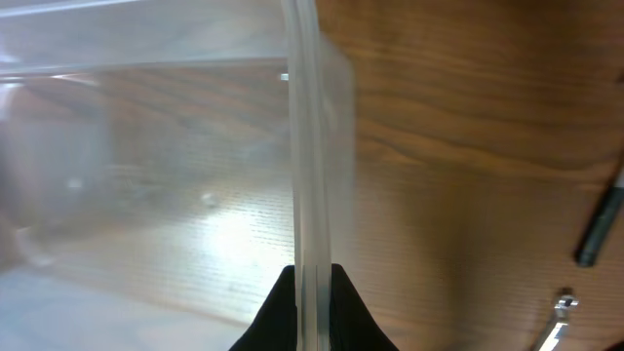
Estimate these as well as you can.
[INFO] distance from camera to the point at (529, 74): 247 mm
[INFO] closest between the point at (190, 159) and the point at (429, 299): the point at (190, 159)
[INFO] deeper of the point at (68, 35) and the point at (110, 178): the point at (110, 178)
